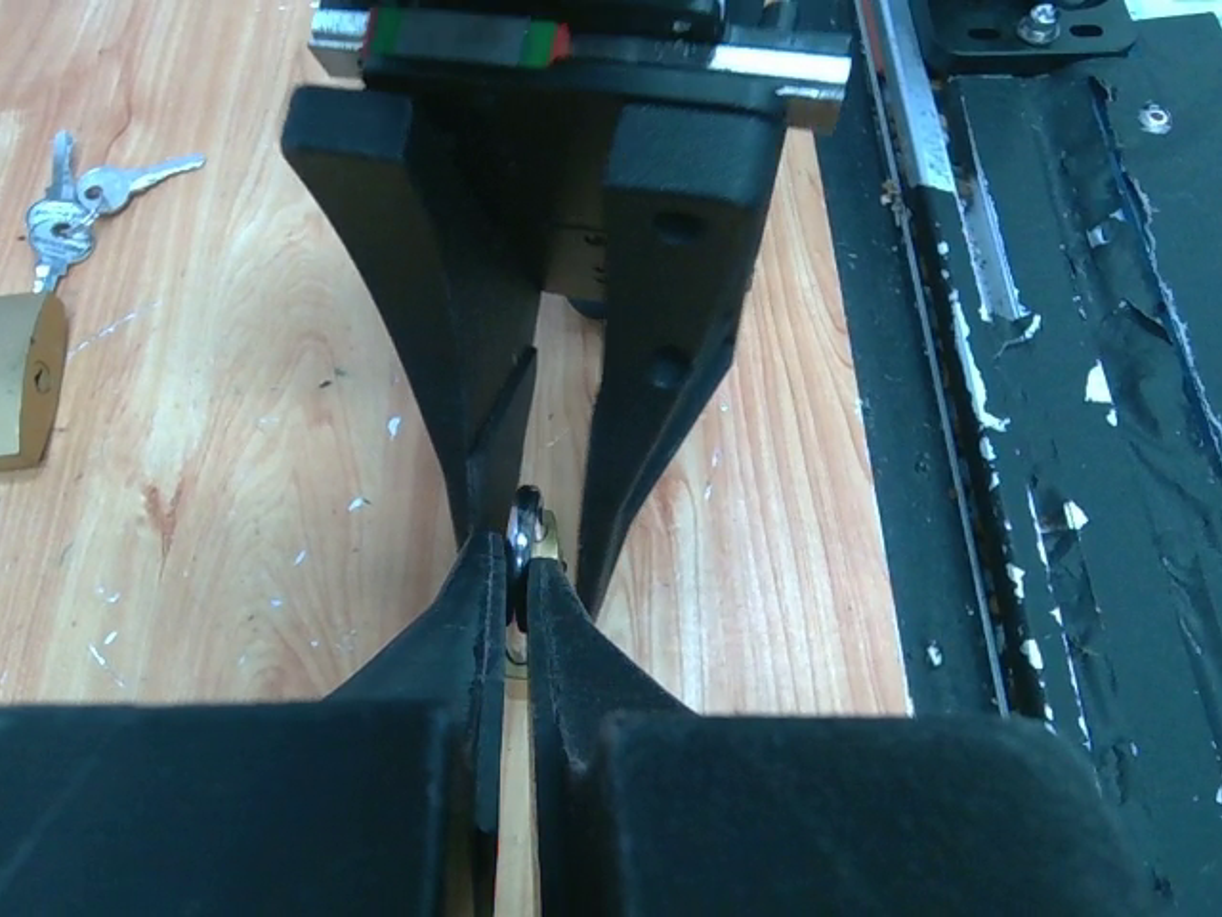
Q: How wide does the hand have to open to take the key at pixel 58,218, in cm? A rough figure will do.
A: The key at pixel 58,218: about 2 centimetres.
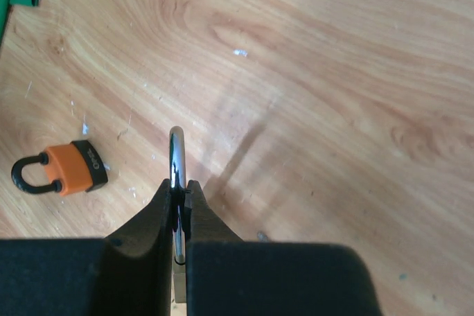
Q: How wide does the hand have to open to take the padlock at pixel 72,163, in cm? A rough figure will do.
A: The padlock at pixel 72,163: about 4 centimetres.
